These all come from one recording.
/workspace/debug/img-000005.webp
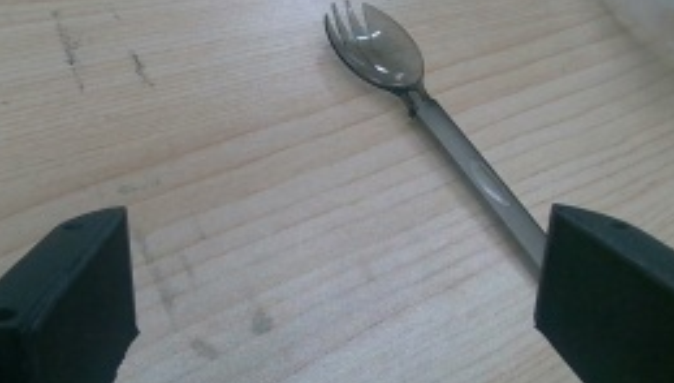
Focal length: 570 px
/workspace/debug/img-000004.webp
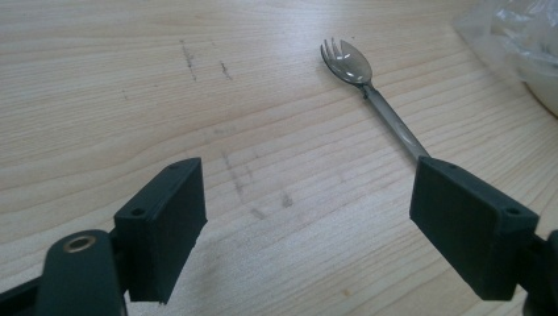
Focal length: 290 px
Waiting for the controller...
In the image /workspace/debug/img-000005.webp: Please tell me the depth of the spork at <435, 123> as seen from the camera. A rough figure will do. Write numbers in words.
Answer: Twenty centimetres
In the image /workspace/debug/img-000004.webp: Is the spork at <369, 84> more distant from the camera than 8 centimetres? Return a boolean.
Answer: True
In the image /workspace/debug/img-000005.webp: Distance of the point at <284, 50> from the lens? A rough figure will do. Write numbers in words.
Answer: Twenty-one centimetres
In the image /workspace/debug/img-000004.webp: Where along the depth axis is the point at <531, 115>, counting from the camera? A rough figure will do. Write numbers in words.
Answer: Twenty-one centimetres
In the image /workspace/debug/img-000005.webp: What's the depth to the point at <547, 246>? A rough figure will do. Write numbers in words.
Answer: Ten centimetres
